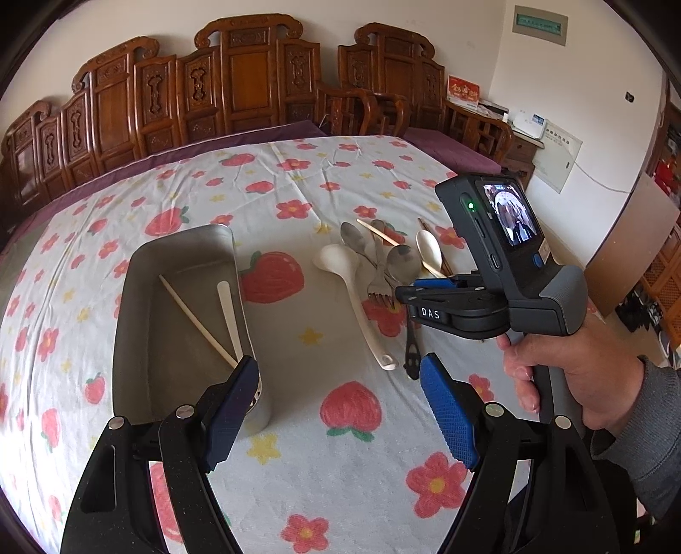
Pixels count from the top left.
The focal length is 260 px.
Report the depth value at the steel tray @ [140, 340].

about 19.7cm

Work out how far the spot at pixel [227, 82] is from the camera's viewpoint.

about 84.1cm

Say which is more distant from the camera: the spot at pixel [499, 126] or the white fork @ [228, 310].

the spot at pixel [499, 126]

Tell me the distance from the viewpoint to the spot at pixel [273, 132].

about 97.1cm

